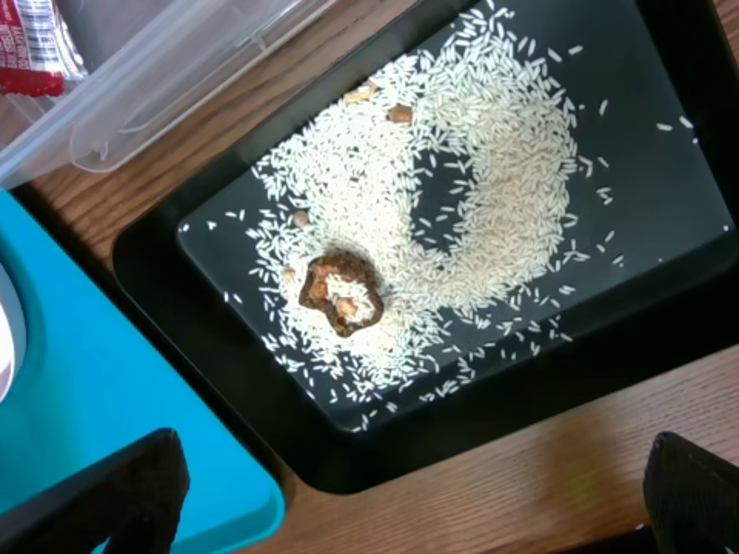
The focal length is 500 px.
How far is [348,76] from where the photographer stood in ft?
0.736

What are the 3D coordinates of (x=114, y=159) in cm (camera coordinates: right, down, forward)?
(-12.9, -6.0, 26.6)

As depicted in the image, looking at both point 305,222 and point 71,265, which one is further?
point 71,265

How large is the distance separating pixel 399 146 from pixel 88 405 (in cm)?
28.2

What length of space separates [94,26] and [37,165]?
3.06 inches

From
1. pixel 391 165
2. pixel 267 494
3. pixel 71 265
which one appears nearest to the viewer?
pixel 391 165

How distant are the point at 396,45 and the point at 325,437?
22.7 cm

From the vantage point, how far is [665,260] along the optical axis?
231 mm

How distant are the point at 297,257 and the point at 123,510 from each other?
197mm

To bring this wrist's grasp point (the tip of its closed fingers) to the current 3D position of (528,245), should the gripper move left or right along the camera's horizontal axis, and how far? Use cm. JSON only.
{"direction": "right", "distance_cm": 7.1}

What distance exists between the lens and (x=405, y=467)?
283mm

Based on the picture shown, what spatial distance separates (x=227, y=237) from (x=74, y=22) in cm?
11.7

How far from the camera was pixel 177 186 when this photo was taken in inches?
10.77

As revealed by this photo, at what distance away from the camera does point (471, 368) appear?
28.0 cm

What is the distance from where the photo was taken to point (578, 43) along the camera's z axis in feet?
0.655

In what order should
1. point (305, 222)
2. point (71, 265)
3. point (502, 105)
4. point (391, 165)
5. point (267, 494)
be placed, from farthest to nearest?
point (267, 494)
point (71, 265)
point (305, 222)
point (391, 165)
point (502, 105)

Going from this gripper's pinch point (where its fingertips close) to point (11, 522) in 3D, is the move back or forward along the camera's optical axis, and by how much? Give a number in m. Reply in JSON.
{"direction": "back", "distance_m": 0.029}

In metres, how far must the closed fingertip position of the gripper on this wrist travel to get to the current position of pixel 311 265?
0.165

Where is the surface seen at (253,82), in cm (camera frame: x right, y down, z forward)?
(-5.4, -9.1, 23.9)

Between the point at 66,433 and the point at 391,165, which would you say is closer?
the point at 391,165

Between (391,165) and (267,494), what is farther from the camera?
(267,494)

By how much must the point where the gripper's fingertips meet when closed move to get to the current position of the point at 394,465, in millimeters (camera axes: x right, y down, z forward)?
(7, 75, 194)

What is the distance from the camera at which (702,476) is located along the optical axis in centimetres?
7.3

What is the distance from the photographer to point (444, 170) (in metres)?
0.234

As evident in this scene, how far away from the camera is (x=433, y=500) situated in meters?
0.337

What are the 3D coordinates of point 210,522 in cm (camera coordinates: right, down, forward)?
(-12.0, 18.7, 39.0)

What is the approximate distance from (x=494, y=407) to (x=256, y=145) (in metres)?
0.185
